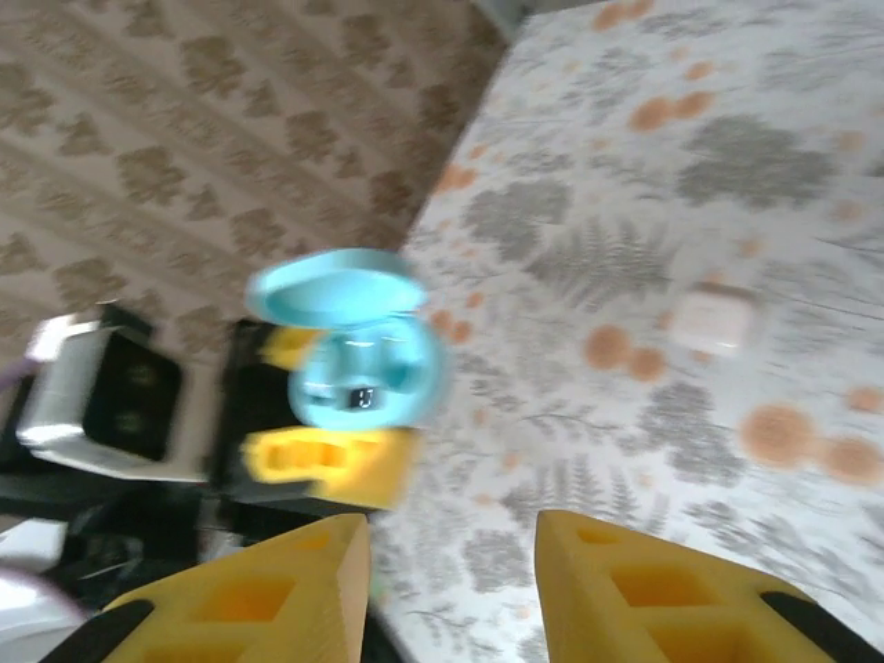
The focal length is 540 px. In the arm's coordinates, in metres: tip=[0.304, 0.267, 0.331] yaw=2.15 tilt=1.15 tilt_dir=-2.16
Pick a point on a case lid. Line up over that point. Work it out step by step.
Case lid: at (348, 286)
Going straight down, the gripper lands at: (833, 619)
Offset right in the image ≈ -0.053 m
Offset up in the image ≈ 0.087 m
Image right, in the arm's axes = (cos(yaw), sin(yaw)) = (cos(2.15), sin(2.15)) = (-0.547, 0.837)
Image up, in the arm's axes = (-sin(yaw), cos(yaw)) = (-0.837, -0.547)
Move = offset right × image right + offset up × image up = -0.053 × (-0.547, 0.837) + 0.087 × (-0.837, -0.547) = (-0.044, -0.092) m
Target = tip + move = (0.304, 0.267) + (-0.044, -0.092) = (0.260, 0.175) m
Distance to move = √((-0.044)² + (-0.092)²) = 0.102 m
Already lined up (within 0.02 m)? 0.102 ≥ 0.02, so no
